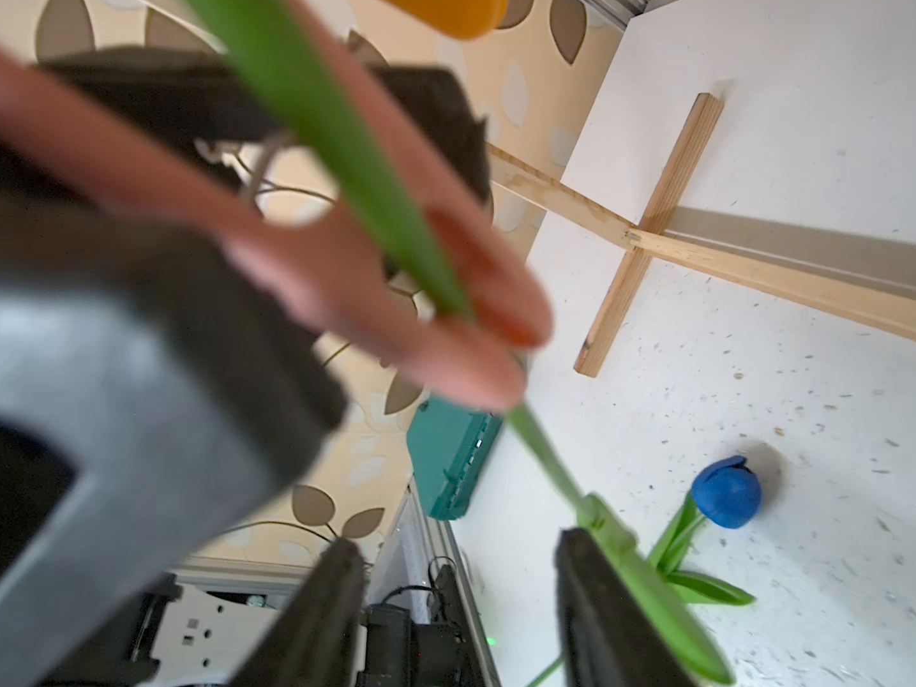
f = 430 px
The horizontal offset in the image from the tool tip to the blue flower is 17 cm right.
